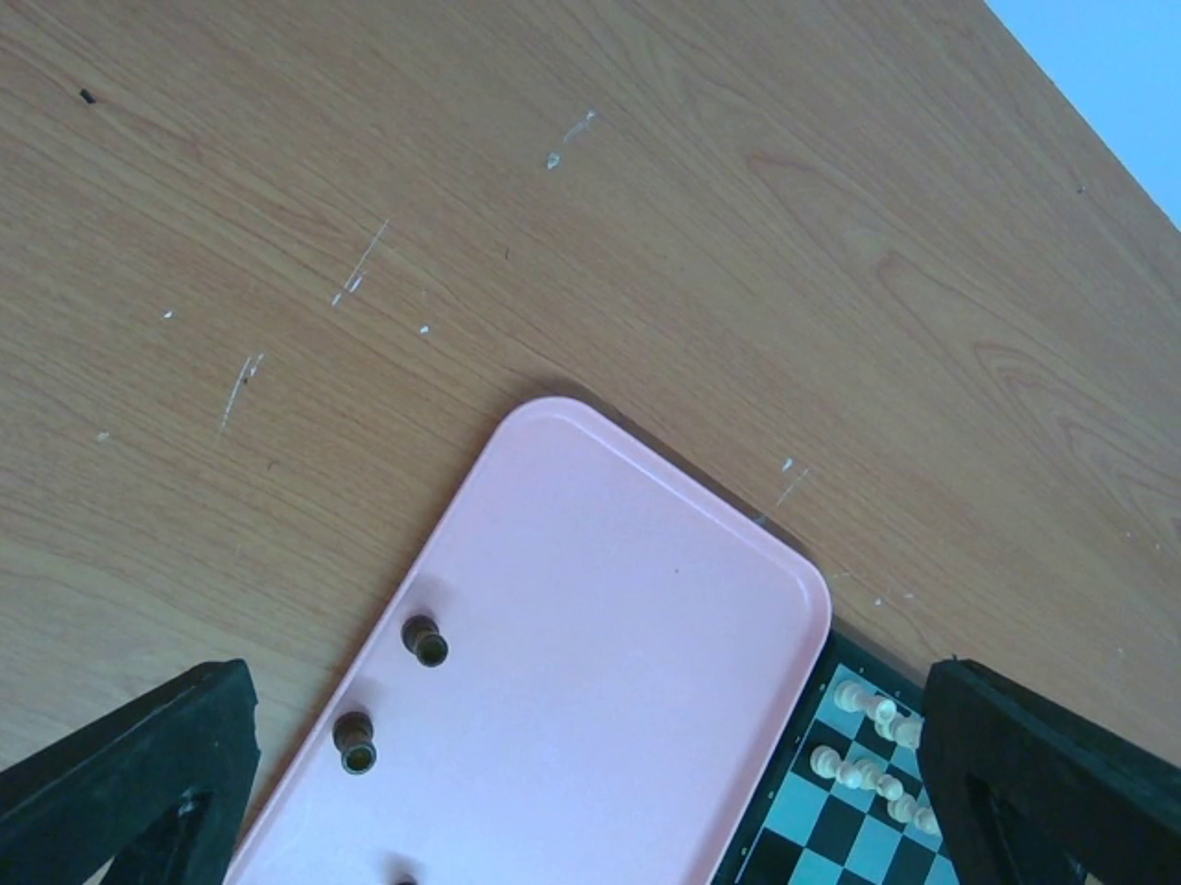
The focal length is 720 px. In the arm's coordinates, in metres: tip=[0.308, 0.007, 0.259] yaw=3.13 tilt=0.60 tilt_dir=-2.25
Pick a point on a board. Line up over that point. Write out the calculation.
Board: pixel (822, 832)
Going straight down, the gripper lands at: (372, 538)
Offset right in the image ~ 0.238 m
Offset up in the image ~ -0.170 m
Image right, in the arm's axes = (cos(yaw), sin(yaw)) = (cos(3.13), sin(3.13)) = (-1.000, 0.012)
Image up, in the arm's axes = (-sin(yaw), cos(yaw)) = (-0.012, -1.000)
Move = offset right * image right + offset up * image up = 0.238 * (-1.000, 0.012) + (-0.170) * (-0.012, -1.000) = (-0.236, 0.173) m
Target = tip + move = (0.308, 0.007) + (-0.236, 0.173) = (0.072, 0.180) m
Distance to move = sqrt((-0.236)**2 + 0.173**2) = 0.293 m
Lined up to begin with (within 0.02 m)? 0.293 >= 0.02, so no
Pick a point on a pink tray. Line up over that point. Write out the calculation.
Pink tray: pixel (628, 611)
Going straight down, the gripper lands at: (372, 538)
Offset right in the image ~ 0.125 m
Offset up in the image ~ -0.042 m
Image right, in the arm's axes = (cos(yaw), sin(yaw)) = (cos(3.13), sin(3.13)) = (-1.000, 0.012)
Image up, in the arm's axes = (-sin(yaw), cos(yaw)) = (-0.012, -1.000)
Move = offset right * image right + offset up * image up = 0.125 * (-1.000, 0.012) + (-0.042) * (-0.012, -1.000) = (-0.124, 0.044) m
Target = tip + move = (0.308, 0.007) + (-0.124, 0.044) = (0.184, 0.051) m
Distance to move = sqrt((-0.124)**2 + 0.044**2) = 0.132 m
Lined up to begin with (within 0.02 m)? 0.132 >= 0.02, so no
